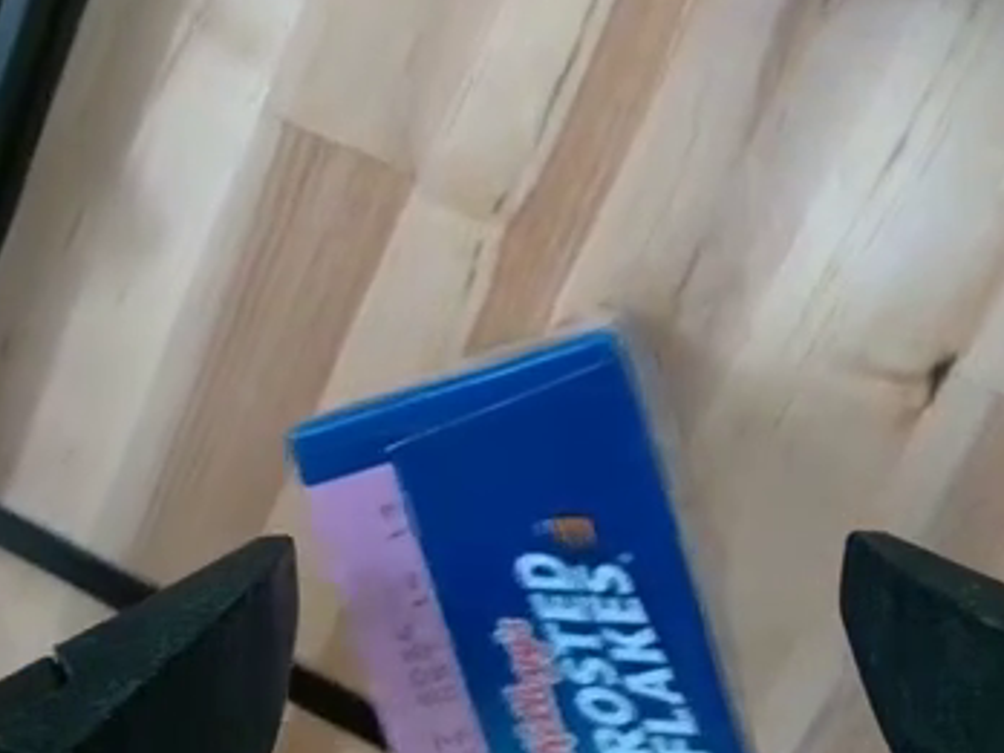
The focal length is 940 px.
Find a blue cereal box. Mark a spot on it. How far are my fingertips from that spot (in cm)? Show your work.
Where the fingertips would meet: at (582, 571), depth ~ 10.9 cm
Blue cereal box: at (494, 523), depth ~ 11.3 cm
Forward = object depth - fingertip depth = 11.3 - 10.9 = 0.4 cm
Right of the fingertips ~ -1.0 cm
Down from the fingertips ~ -0.5 cm
Total distance = sqrt(forward**2 + right**2 + down**2) = sqrt(0.4**2 + (-1.0)**2 + (-0.5)**2) = 1.2 cm
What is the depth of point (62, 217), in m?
0.250
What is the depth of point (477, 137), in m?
0.229
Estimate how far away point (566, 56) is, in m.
0.222
